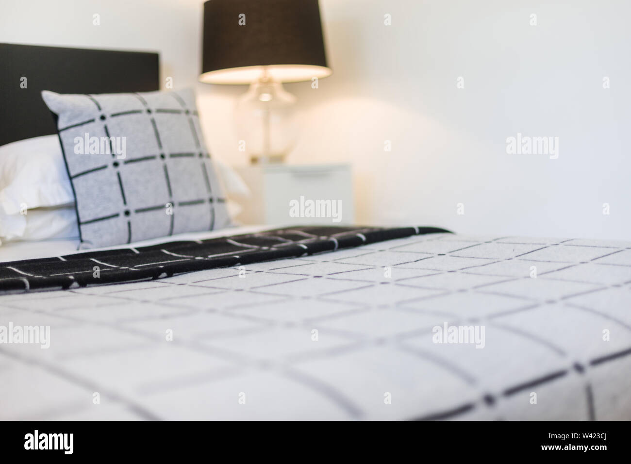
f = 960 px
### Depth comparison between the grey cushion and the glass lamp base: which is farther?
the glass lamp base

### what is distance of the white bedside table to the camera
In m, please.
3.62 m

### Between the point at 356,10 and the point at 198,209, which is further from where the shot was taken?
the point at 356,10

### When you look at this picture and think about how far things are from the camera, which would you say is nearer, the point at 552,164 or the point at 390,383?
the point at 390,383

